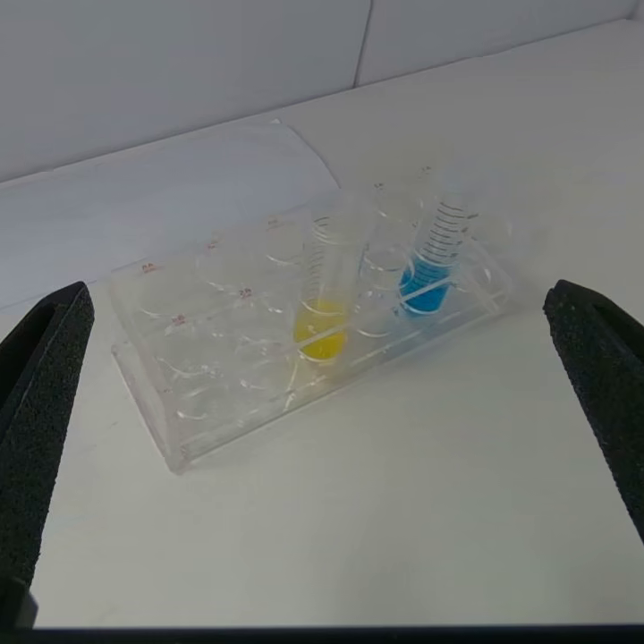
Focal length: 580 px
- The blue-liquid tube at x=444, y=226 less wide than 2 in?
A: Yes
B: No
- A
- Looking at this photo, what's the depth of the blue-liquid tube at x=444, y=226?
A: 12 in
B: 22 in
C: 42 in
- A
